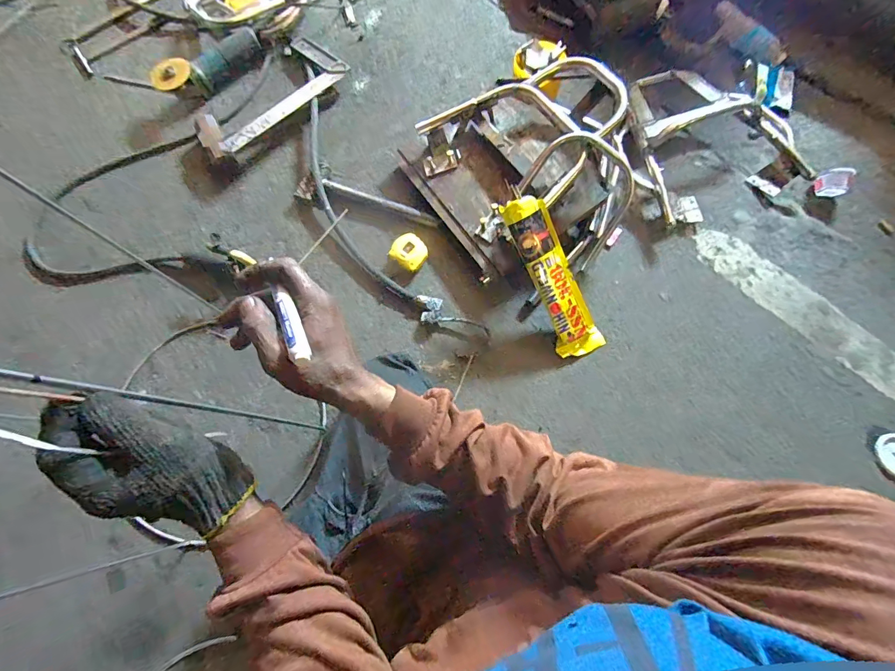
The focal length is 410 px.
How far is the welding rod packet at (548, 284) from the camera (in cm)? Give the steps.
Opposite edges: (515, 198), (584, 355)
Actual span ≈ 32.2 cm
Span in pixels = √((584 − 515)² + (355 − 198)²) = 171 px
Distance = focal length × actual span / span in pixels = 410 × 32.2 / 171 = 77.2 cm
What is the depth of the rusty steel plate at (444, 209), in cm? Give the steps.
Opposite edges: (397, 150), (497, 274)
Actual span ≈ 34.0 cm
Span in pixels = √((497 − 397)² + (274 − 150)²) = 159 px
Distance = focal length × actual span / span in pixels = 410 × 34.0 / 159 = 87.7 cm
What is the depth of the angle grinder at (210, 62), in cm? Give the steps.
Opposite edges: (154, 88), (262, 45)
Actual span ≈ 28.1 cm
Span in pixels = √((262 − 154)² + (88 − 45)²) = 116 px
Distance = focal length × actual span / span in pixels = 410 × 28.1 / 116 = 99.3 cm
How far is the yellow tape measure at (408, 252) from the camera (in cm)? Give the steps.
Opposite edges: (394, 239), (424, 263)
Actual span ≈ 8.0 cm
Span in pixels = √((424 − 394)² + (263 − 239)²) = 38 px
Distance = focal length × actual span / span in pixels = 410 × 8.0 / 38 = 86.3 cm
